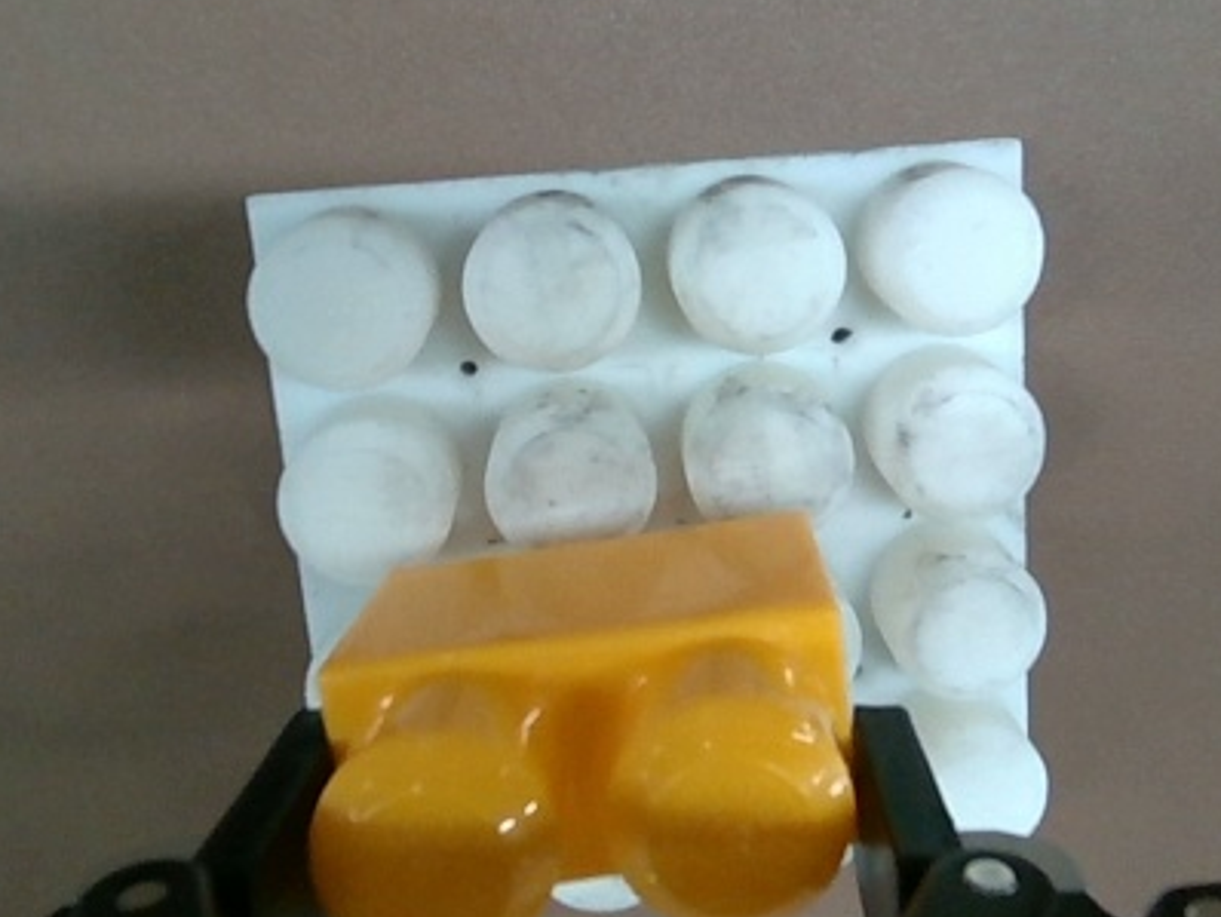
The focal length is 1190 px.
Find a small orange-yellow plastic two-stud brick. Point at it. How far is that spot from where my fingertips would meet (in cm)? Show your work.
Where the fingertips would meet: at (606, 757), depth ≈ 16.4 cm
Small orange-yellow plastic two-stud brick: at (605, 706), depth ≈ 13.8 cm
Ahead = object depth - fingertip depth = 13.8 - 16.4 = -2.6 cm
Right of the fingertips ≈ 0.2 cm
Down from the fingertips ≈ -1.6 cm
Straight-line distance = sqrt(ahead^2 + right^2 + down^2) = sqrt((-2.6)^2 + 0.2^2 + (-1.6)^2) = 3.1 cm
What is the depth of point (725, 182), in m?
0.192
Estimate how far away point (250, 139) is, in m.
0.193
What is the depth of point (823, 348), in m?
0.201
